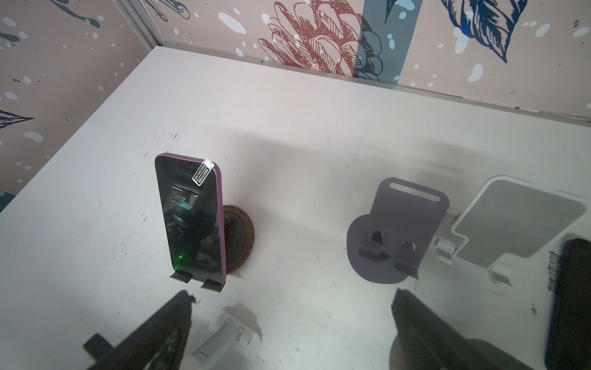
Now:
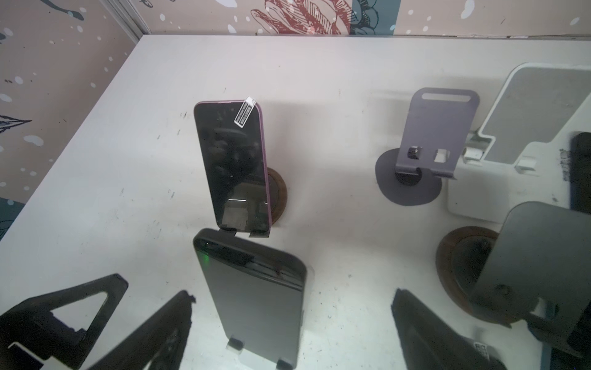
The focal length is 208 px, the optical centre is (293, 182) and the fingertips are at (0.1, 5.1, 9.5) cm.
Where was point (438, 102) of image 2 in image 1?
[406, 194]
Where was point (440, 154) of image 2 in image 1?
[408, 243]
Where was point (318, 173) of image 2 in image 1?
[289, 225]
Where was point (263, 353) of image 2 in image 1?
out of view
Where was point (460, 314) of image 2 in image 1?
out of view
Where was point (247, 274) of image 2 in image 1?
out of view
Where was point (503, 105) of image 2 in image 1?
[478, 210]
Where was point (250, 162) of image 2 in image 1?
[205, 219]
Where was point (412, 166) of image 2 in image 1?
[376, 250]
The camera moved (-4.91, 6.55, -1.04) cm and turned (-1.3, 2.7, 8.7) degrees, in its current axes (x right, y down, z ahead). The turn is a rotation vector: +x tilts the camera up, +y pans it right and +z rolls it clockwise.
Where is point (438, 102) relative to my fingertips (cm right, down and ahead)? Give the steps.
In image 1: (406, 194)
Lens distortion: small, but non-square pixels can throw off triangulation
Depth ≈ 20.5 cm
Right of the camera ≈ 14.3 cm
Down from the camera ≈ -7.4 cm
From the fingertips = (right, down, depth) − fingertips = (14.3, -7.4, 20.5) − (0.1, 5.1, 9.5) = (14.2, -12.5, 11.0) cm
Would closing now pinch that exact spot? no
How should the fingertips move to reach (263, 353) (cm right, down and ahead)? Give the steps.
In image 1: out of view, so can't triangulate
Depth ≈ 19.6 cm
Right of the camera ≈ -2.8 cm
Down from the camera ≈ 15.0 cm
From the fingertips = (right, down, depth) − fingertips = (-2.8, 15.0, 19.6) − (0.1, 5.1, 9.5) = (-2.9, 9.9, 10.1) cm
Would closing now pinch that exact spot? no
